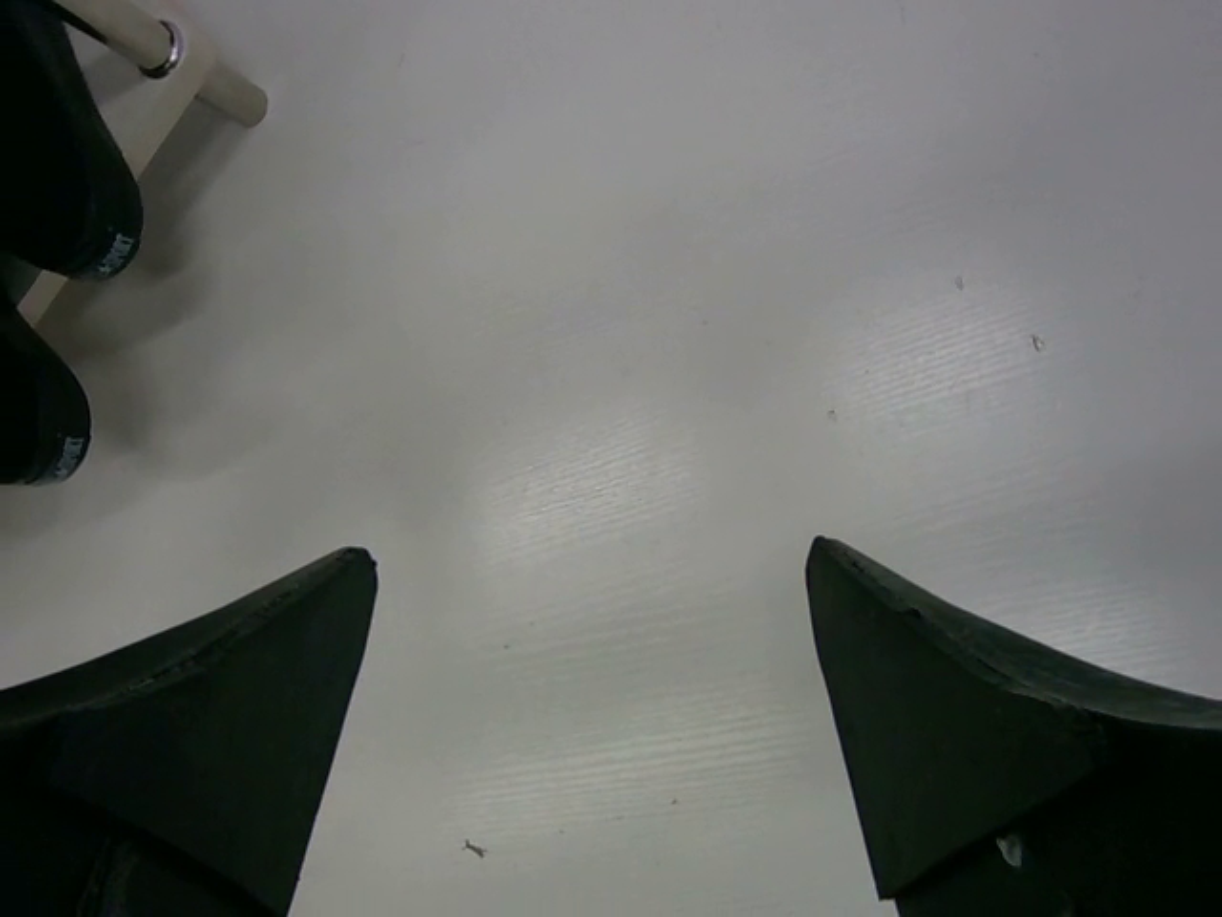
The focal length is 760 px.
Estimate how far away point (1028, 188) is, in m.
0.331
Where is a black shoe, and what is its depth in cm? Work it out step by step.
Pixel: (69, 191)
Edges: (71, 48), (71, 276)
Apparent size = 276 - 48 = 228 px
Actual size ≈ 10.9 cm
Depth = focal length * actual size / apparent size = 760 * 10.9 / 228 = 36.3 cm
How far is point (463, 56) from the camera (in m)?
0.413
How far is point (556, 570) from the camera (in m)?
0.389
